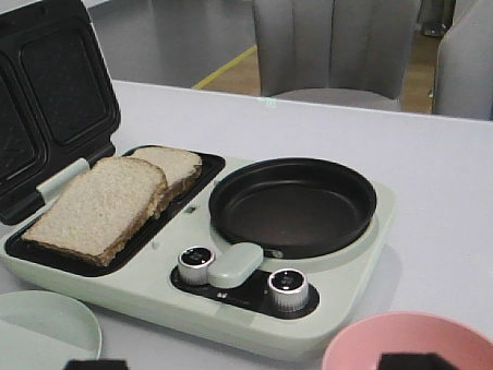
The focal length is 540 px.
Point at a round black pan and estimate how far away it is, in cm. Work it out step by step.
Position in the image: (302, 207)
Edges: (209, 208), (374, 208)
Size in pixels = 374 - 209 = 165 px
Actual size ≈ 15.7 cm
Depth = focal length * actual size / size in pixels = 540 * 15.7 / 165 = 51.4 cm
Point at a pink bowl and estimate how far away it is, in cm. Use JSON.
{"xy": [401, 332], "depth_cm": 41.3}
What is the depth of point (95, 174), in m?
0.57
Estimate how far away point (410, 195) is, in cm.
66.1
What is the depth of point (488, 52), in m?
1.15
